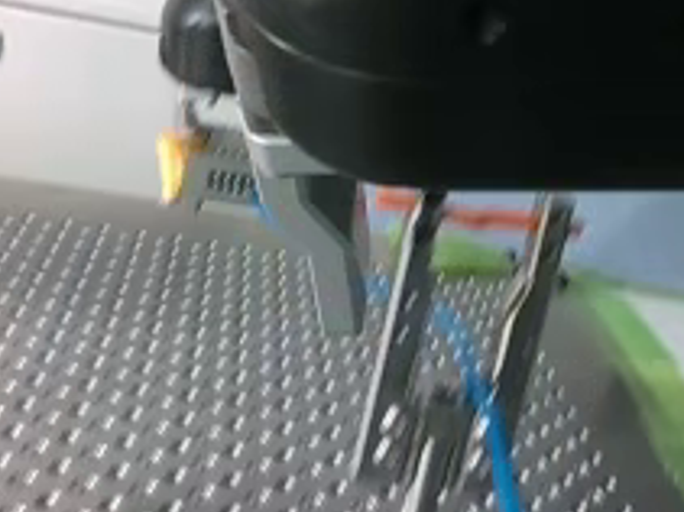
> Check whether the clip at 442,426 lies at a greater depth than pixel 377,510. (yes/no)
No.
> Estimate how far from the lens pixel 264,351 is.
It's roughly 48.0 centimeters from the lens.
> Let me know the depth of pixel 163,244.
It's 58.3 centimeters away.
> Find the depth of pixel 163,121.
Estimated at 110.1 centimeters.
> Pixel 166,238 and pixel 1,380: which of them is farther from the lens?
Probably pixel 166,238.
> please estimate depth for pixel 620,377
Depth: 51.9 centimeters.
